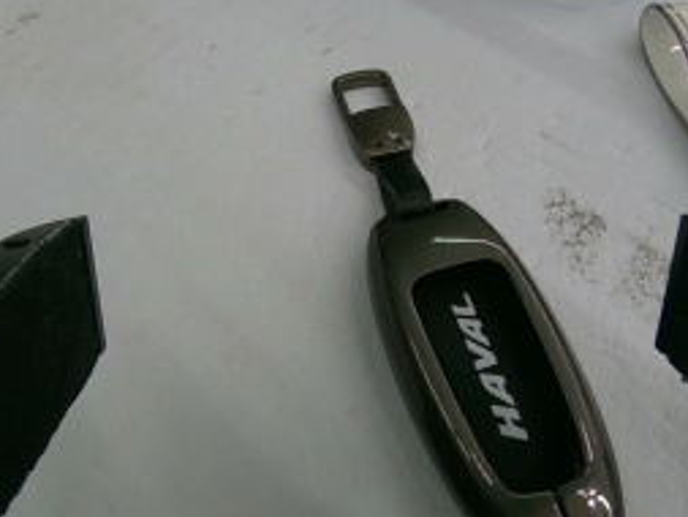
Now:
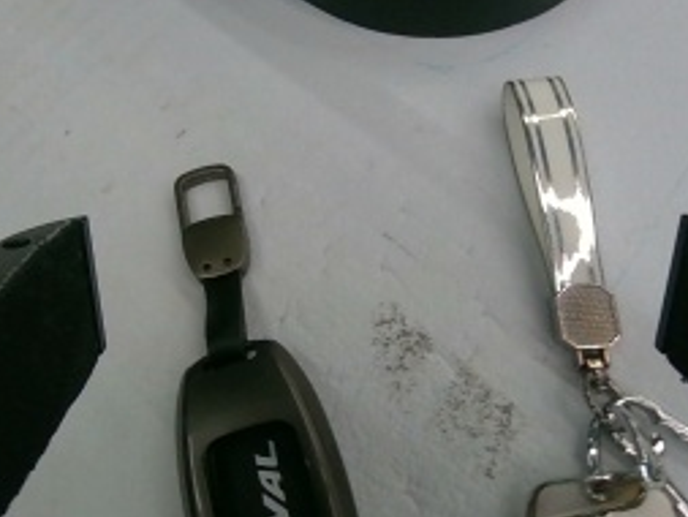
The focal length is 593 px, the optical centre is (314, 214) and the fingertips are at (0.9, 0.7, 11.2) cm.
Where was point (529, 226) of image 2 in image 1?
[684, 128]
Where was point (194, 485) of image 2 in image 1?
[402, 317]
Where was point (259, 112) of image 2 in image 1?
[402, 35]
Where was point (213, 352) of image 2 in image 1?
[398, 212]
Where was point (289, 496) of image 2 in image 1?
[495, 340]
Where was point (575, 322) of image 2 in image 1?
out of view
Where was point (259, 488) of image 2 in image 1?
[461, 333]
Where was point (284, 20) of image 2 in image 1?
out of view
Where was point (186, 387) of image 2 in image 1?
[378, 239]
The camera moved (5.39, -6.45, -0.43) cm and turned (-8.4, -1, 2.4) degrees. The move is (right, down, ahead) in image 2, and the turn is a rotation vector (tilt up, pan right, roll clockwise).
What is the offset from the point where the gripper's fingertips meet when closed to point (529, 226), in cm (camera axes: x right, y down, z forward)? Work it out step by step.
In image 1: (684, 128)
Lens distortion: small
With the camera's turn undone = (684, 128) rotated by (8.4, 1, -2.4) degrees = (706, 18)
Parallax in y = 18 - 226 = -208 px
Pixels from centre = 18 - 214 = -196 px
Depth = (focal length · move down - pixels from centre · move ahead) / parallax = (593 · (-6.45) - (-196) · (-0.43)) / (-208) = (-3824.85 - 84.28) / (-208) = -3909.13 / (-208) = 18.8 cm
Right of the camera = (x - centre x) · depth / focal length = (529 - 314) · 18.8 / 593 = 6.8 cm
Down from the camera = (y - centre y) · depth / focal length = (226 - 214) · 18.8 / 593 = 0.4 cm
From the fingertips = (right, down, depth) - fingertips = (6.8, 0.4, 18.8) - (0.9, 0.7, 11.2) = (5.9, -0.3, 7.6) cm
Between the fingers? no
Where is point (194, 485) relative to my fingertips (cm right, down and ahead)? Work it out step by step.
In image 1: (402, 317)
Lens distortion: small
With the camera's turn undone = (402, 317) rotated by (8.4, 1, -2.4) degrees = (414, 225)
Parallax in y = 225 - 485 = -260 px
Pixels from centre = 225 - 214 = 11 px
Depth = (focal length · move down - pixels from centre · move ahead) / parallax = (593 · (-6.45) - 11 · (-0.43)) / (-260) = (-3824.85 - (-4.73)) / (-260) = -3820.12 / (-260) = 14.7 cm
Right of the camera = (x - centre x) · depth / focal length = (194 - 314) · 14.7 / 593 = -3.0 cm
Down from the camera = (y - centre y) · depth / focal length = (485 - 214) · 14.7 / 593 = 6.7 cm
From the fingertips = (right, down, depth) - fingertips = (-3.0, 6.7, 14.7) - (0.9, 0.7, 11.2) = (-3.9, 6.0, 3.5) cm
Between the fingers? no
